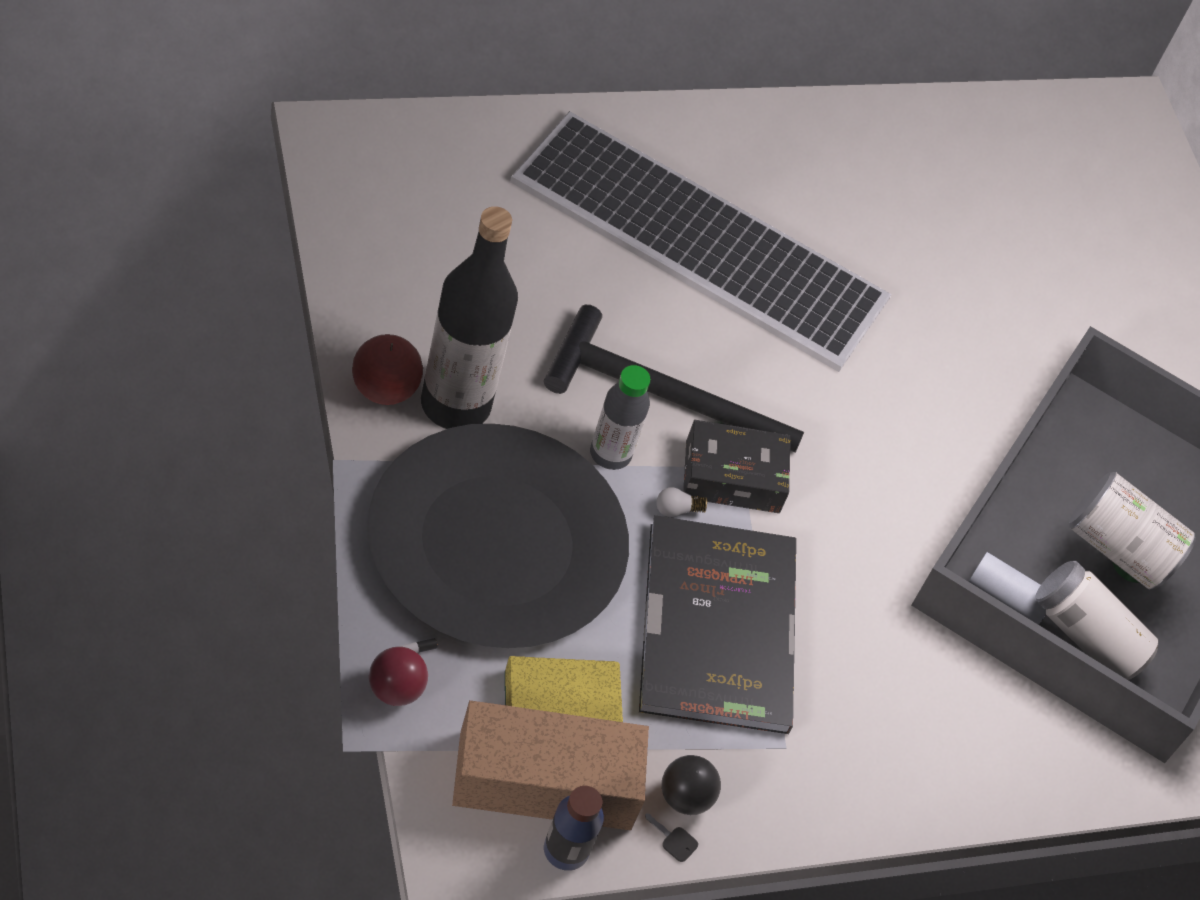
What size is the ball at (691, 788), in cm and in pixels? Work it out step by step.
Real size ~ 5.5 cm
Edges: (691, 755), (691, 814)
Size in the image = 814 - 755 = 59 px
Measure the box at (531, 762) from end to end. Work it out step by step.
Real size ~ 17.6 cm
Edges: (458, 752), (645, 778)
Size in the image = sqrt((645 - 458)**2 + (778 - 752)**2) = 189 px
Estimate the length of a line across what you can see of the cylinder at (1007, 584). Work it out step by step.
Real size ~ 7.5 cm
Edges: (978, 567), (1041, 606)
Size in the image = sqrt((1041 - 978)**2 + (606 - 567)**2) = 74 px
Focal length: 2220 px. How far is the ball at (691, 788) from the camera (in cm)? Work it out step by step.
Distance = focal length * real size / size in the image = 2220 * 5.5 / 59 = 206.9 cm
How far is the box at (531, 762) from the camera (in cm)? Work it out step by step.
Distance = focal length * real size / size in the image = 2220 * 17.6 / 189 = 206.7 cm
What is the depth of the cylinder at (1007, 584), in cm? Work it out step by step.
Distance = focal length * real size / size in the image = 2220 * 7.5 / 74 = 225.0 cm
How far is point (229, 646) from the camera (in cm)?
290.6
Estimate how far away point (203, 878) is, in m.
2.721
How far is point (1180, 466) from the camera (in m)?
2.472
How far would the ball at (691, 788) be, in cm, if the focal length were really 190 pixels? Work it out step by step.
Distance = focal length * real size / size in the image = 190 * 5.5 / 59 = 17.7 cm
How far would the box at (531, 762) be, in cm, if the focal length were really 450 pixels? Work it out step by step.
Distance = focal length * real size / size in the image = 450 * 17.6 / 189 = 41.9 cm
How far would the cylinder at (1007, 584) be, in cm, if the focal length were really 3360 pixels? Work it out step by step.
Distance = focal length * real size / size in the image = 3360 * 7.5 / 74 = 340.5 cm
